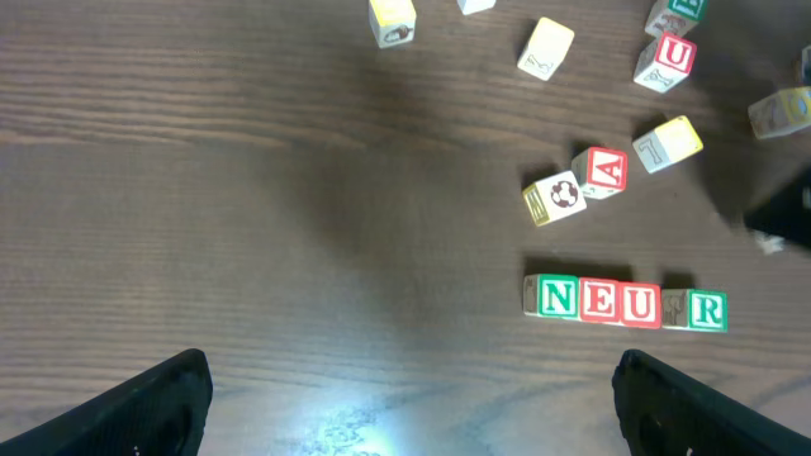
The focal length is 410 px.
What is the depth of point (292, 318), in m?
0.301
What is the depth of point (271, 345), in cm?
29.7
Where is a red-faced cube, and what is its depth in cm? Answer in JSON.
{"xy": [601, 164], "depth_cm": 30.6}
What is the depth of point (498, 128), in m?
0.338
